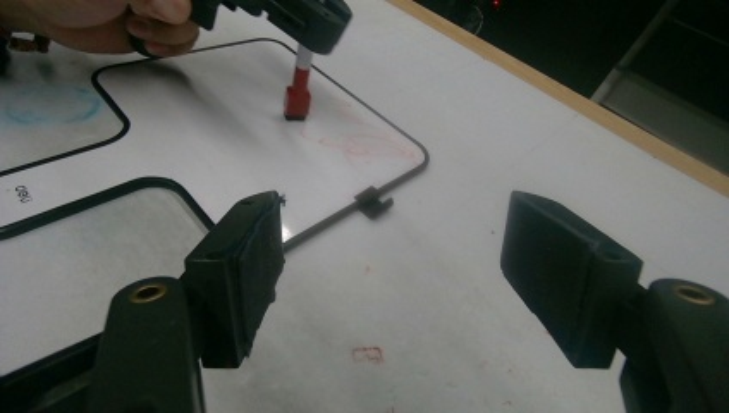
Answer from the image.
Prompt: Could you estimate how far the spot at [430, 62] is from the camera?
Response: 0.39m

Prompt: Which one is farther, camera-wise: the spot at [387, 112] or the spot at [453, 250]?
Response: the spot at [387, 112]

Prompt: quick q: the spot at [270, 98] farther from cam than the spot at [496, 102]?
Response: no

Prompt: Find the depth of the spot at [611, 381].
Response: 0.19m

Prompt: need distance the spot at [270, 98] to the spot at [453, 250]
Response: 0.17m

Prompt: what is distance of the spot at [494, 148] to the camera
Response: 0.31m

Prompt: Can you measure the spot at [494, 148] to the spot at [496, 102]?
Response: 0.08m

